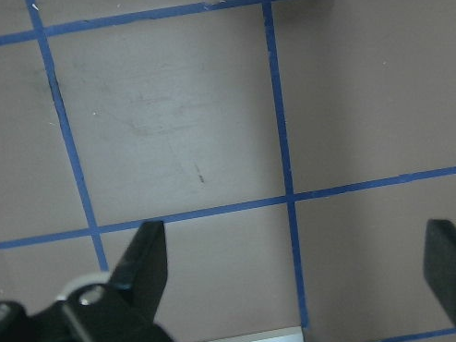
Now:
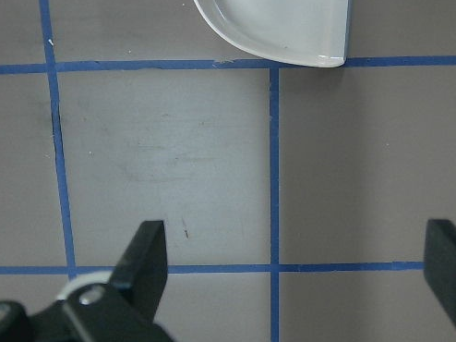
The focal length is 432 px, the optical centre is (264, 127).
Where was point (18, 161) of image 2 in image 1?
[22, 133]
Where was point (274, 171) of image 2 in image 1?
[279, 105]
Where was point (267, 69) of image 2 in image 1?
[259, 4]
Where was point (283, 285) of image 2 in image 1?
[300, 212]
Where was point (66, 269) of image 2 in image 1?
[88, 231]
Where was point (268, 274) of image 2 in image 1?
[284, 204]
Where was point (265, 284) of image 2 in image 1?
[283, 214]
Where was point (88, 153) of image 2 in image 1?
[92, 115]
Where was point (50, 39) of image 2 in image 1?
[33, 4]
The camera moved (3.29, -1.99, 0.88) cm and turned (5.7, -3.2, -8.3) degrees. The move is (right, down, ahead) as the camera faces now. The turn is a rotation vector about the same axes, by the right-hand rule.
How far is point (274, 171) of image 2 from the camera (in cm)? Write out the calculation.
Same point in image 1: (279, 105)
Lens distortion: small
With the camera's turn undone = (279, 105) rotated by (-5.7, 3.2, 8.3) degrees = (303, 152)
Parallax in x = 303 - 274 = 29 px
Pixels from centre = 303 - 264 = 39 px
Depth = (focal length * move right - pixels from centre * move ahead) / parallax = (432 * 3.29 - 39 * 0.88) / 29 = (1421.28 - 34.32) / 29 = 1386.96 / 29 = 47.8 cm
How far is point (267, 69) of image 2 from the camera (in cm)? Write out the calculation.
Same point in image 1: (259, 4)
Lens distortion: small
With the camera's turn undone = (259, 4) rotated by (-5.7, 3.2, 8.3) degrees = (297, 51)
Parallax in x = 297 - 267 = 30 px
Pixels from centre = 297 - 264 = 33 px
Depth = (focal length * move right - pixels from centre * move ahead) / parallax = (432 * 3.29 - 33 * 0.88) / 30 = (1421.28 - 29.04) / 30 = 1392.24 / 30 = 46.4 cm
